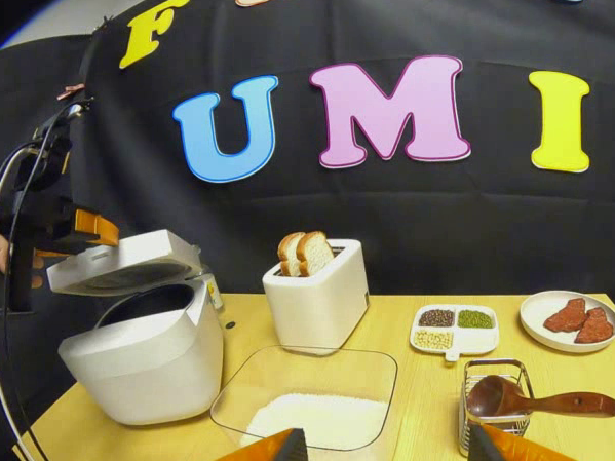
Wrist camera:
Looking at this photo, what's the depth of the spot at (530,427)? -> around 25.6 centimetres
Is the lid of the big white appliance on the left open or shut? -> The lid is open.
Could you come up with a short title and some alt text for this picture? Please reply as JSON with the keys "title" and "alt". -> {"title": "Robot Kitchen Table", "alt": "A light wood table with an open white rice cooker, a toaster holding bread, a clear bin of white grains, a divided dish of beans, a plate of brown food and a wooden spoon, in front of a black backdrop with colorful letters."}
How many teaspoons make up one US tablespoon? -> Three teaspoons
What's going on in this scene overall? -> Kitchen items and food are laid out on a light wood table, including a white rice cooker, a toaster with bread, a clear bin of white grains and a wooden spoon in a wire basket. Behind them hangs a black backdrop with large colorful letters. Orange and black gripper parts show at the bottom edge, and another dark arm with an orange tip is by the rice cooker at the left.
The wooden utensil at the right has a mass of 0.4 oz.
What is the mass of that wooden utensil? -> Its mass is 0.4 oz.
